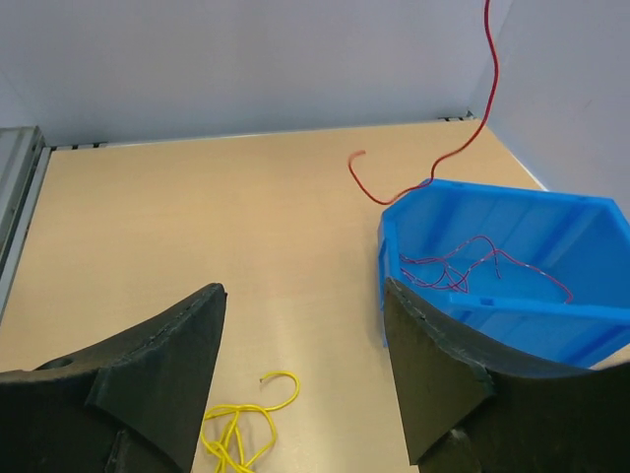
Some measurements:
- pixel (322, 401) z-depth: 35.4 centimeters.
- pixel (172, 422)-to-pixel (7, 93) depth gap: 43.0 centimeters.
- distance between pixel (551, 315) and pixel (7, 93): 69.6 centimeters.
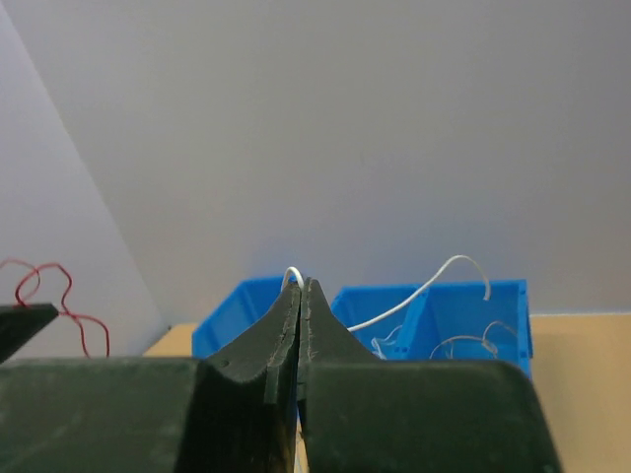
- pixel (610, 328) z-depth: 59.4 centimeters.
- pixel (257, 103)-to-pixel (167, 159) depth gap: 12.9 centimeters.
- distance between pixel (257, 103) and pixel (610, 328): 69.1 centimeters.
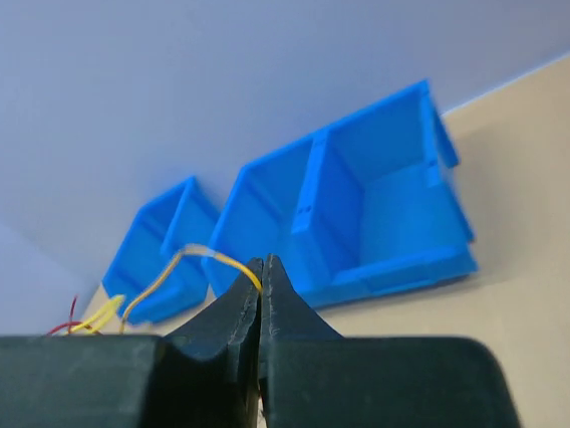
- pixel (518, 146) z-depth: 47.9 centimeters.
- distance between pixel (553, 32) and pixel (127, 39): 59.6 centimeters.
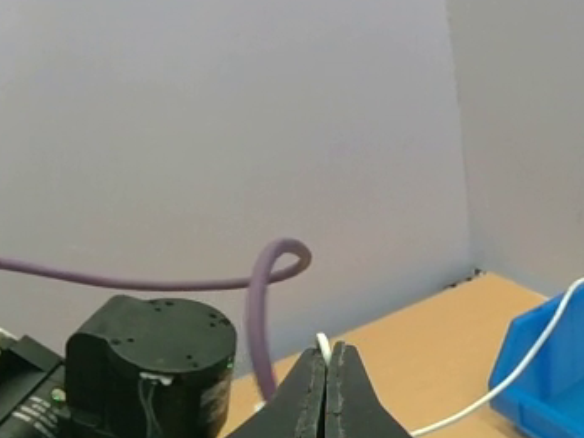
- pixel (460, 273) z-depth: 101.3 centimeters.
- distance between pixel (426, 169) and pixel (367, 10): 23.1 centimeters.
